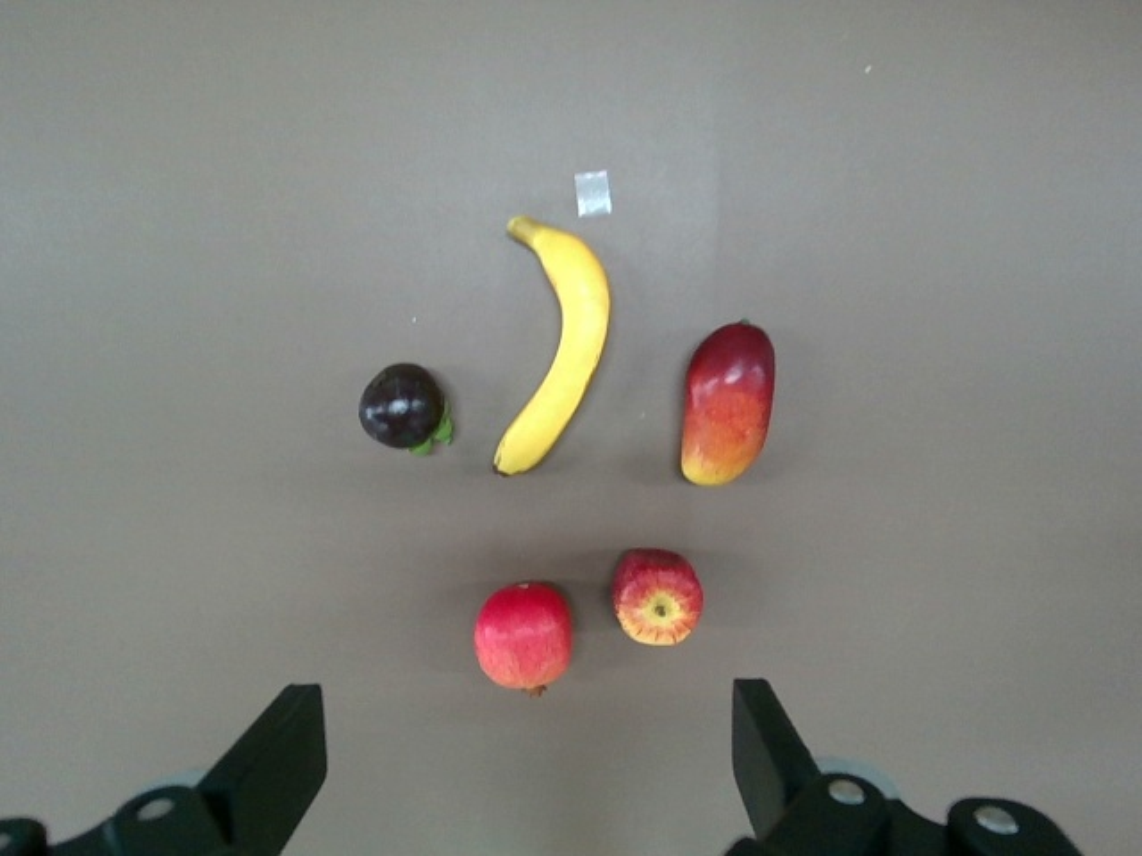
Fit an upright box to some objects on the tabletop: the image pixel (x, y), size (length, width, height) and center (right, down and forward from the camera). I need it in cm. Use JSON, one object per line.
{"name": "red apple", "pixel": [657, 594], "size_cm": [6.5, 6.1, 6.5], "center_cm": [6.3, 12.2, 52.7]}
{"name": "red apple", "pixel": [523, 632], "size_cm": [7.2, 7.2, 6.6], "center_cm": [-3.5, 15.2, 53.3]}

